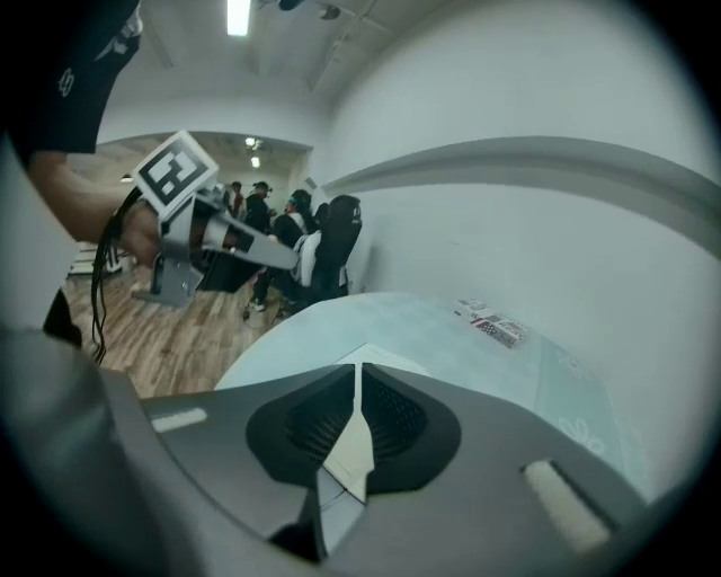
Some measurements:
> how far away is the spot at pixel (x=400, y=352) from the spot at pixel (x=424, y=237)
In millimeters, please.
approximately 906 mm
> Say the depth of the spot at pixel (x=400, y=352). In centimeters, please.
approximately 33.1 cm
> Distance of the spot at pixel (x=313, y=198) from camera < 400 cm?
yes
